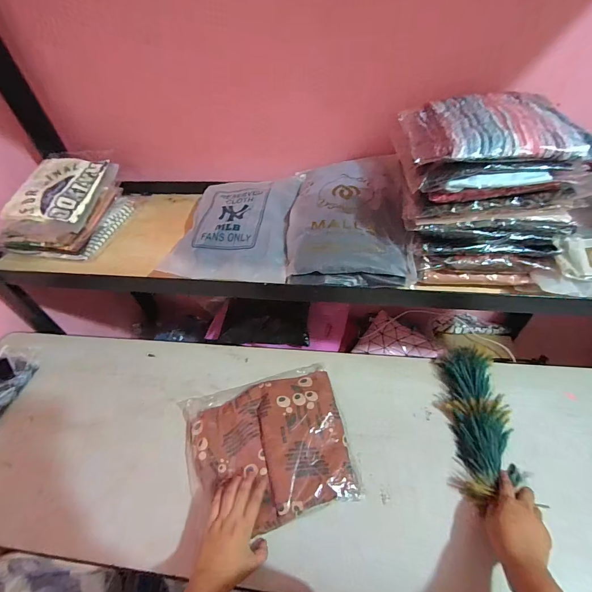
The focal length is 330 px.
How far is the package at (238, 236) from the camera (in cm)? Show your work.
Edges: (157, 268), (285, 267)
Real size ≈ 31.7 cm
Size in the image = √((285 − 157)² + (268 − 267)²) = 128 px
Distance = focal length × real size ÷ size in the image = 330 × 31.7 ÷ 128 = 81.7 cm
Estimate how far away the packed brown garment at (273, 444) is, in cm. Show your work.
Edges: (189, 473), (345, 429)
Real size ≈ 31.7 cm
Size in the image = √((345 − 189)² + (473 − 429)²) = 162 px
Distance = focal length × real size ÷ size in the image = 330 × 31.7 ÷ 162 = 64.6 cm
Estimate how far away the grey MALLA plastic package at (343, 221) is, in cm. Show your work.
Edges: (354, 159), (354, 286)
Real size ≈ 29.7 cm
Size in the image = 286 − 159 = 127 px
Distance = focal length × real size ÷ size in the image = 330 × 29.7 ÷ 127 = 77.2 cm
